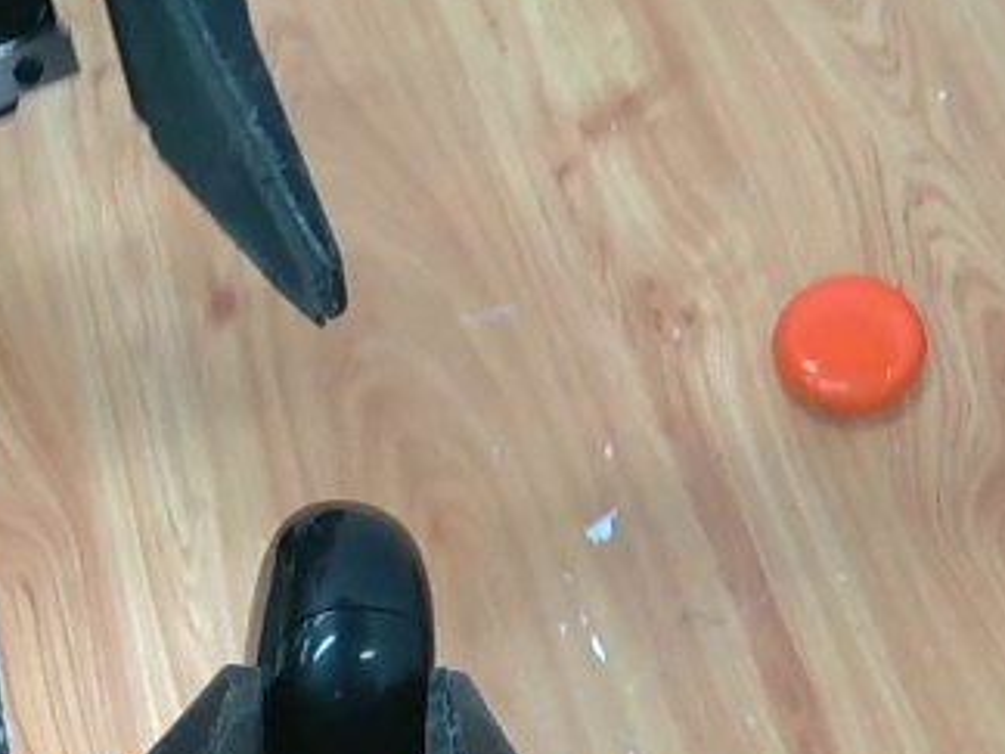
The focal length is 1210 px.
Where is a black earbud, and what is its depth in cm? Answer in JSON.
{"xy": [342, 591], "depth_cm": 14.8}
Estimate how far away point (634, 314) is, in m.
0.440
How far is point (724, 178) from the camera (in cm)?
44.9
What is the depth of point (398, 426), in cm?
44.4
